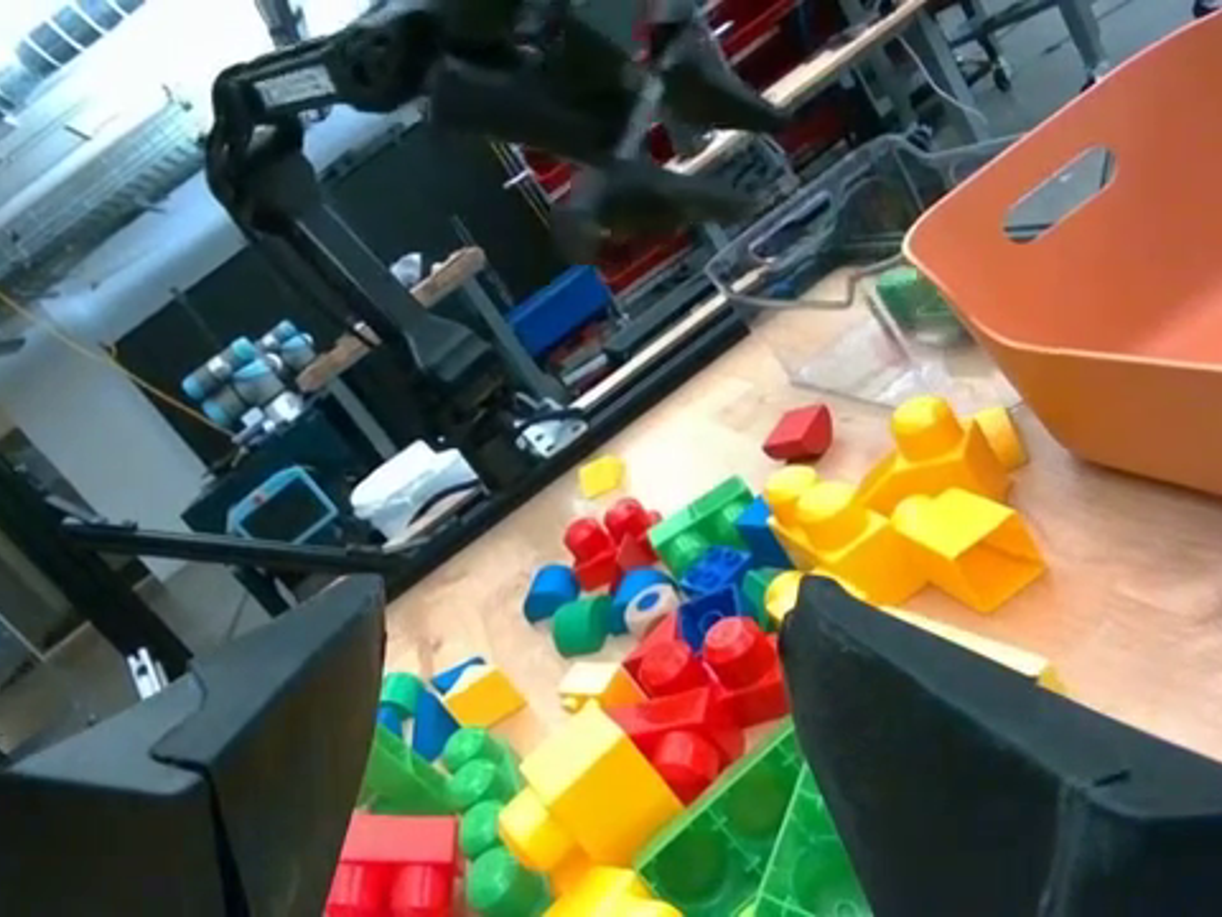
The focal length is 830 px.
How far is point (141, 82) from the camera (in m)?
3.757
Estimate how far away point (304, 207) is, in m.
0.719
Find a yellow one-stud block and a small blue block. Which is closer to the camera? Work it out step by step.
Yellow one-stud block: at (976, 551), depth ~ 32.2 cm
Small blue block: at (551, 589), depth ~ 54.7 cm
Depths: 32.2 < 54.7
Closer: yellow one-stud block
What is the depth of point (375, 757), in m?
0.413
